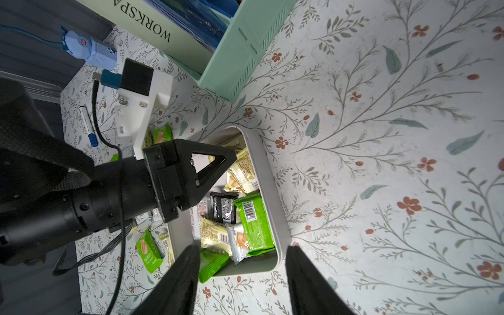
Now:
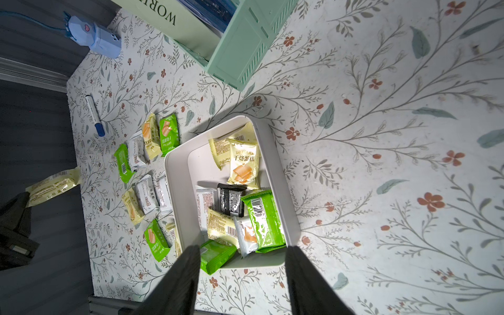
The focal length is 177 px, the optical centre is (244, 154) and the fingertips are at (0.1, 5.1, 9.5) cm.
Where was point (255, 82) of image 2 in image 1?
[246, 94]
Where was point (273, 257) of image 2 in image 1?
[265, 262]
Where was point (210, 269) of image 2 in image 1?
[203, 277]
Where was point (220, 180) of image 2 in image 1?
[213, 188]
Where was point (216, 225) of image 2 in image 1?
[209, 233]
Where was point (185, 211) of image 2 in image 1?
[178, 220]
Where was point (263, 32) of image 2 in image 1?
[252, 49]
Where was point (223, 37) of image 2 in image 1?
[215, 53]
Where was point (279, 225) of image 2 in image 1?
[269, 229]
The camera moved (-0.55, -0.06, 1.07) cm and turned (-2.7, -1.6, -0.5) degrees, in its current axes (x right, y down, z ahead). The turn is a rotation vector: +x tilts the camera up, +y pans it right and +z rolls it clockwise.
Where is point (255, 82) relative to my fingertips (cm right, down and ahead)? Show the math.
Match in image 1: (246, 94)
Lens distortion: small
Corrected for the turn = (246, 94) rotated by (2.7, 1.6, 0.5) degrees = (252, 85)
Disparity in x = 252 - 255 = -3 px, too small to triangulate
Estimated depth: about 29.1 cm
Right of the camera: about 1.9 cm
Down from the camera: about -11.0 cm
Offset = (right, down, depth) - fingertips = (1.9, -11.0, 29.1) - (0.1, 5.1, 9.5) = (1.8, -16.1, 19.6) cm
Is that point where the fingertips would close? no
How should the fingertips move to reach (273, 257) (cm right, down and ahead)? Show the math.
Match in image 1: (265, 262)
Lens distortion: small
Corrected for the turn = (265, 262) rotated by (2.7, 1.6, 0.5) degrees = (269, 251)
Disparity in y = 251 - 257 = -6 px, too small to triangulate
Estimated depth: about 22.9 cm
Right of the camera: about 3.8 cm
Down from the camera: about 12.5 cm
Offset = (right, down, depth) - fingertips = (3.8, 12.5, 22.9) - (0.1, 5.1, 9.5) = (3.7, 7.4, 13.4) cm
Is that point where the fingertips would close? no
